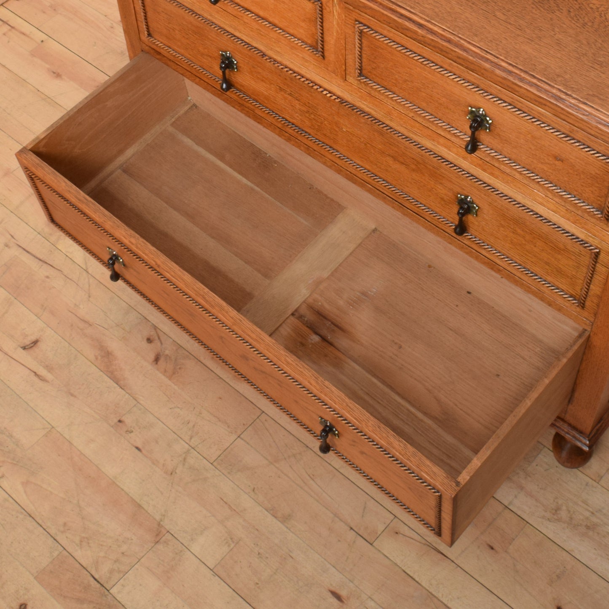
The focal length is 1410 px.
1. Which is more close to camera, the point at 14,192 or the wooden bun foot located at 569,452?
That would be the wooden bun foot located at 569,452.
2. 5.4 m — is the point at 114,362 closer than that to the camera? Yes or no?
yes
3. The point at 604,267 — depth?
The camera is 218.2 cm from the point at 604,267.
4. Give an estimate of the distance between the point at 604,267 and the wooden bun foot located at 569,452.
Around 53.6 cm.
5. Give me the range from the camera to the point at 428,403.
It's roughly 244.1 cm from the lens.
